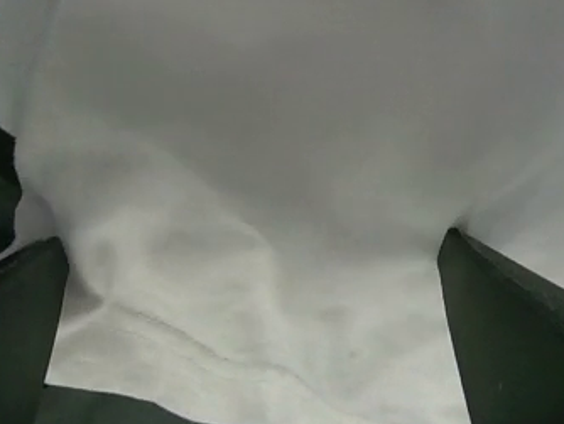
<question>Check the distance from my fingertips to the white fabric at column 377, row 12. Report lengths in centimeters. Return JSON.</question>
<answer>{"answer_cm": 6.2}</answer>
